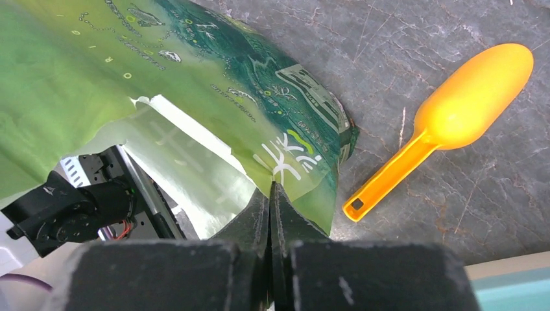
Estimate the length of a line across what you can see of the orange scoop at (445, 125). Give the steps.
Actual size ≈ 23.0 cm
Opposite edges: (352, 219), (525, 46)
Size in pixels = √((525 − 352)² + (219 − 46)²) = 245 px
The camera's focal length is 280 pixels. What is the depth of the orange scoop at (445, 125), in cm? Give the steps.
Depth = focal length × actual size ÷ size in pixels = 280 × 23.0 ÷ 245 = 26.3 cm
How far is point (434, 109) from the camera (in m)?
0.266
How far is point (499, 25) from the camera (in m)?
0.269
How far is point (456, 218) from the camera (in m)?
0.294
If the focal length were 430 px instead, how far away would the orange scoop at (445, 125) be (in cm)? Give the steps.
Depth = focal length × actual size ÷ size in pixels = 430 × 23.0 ÷ 245 = 40.4 cm
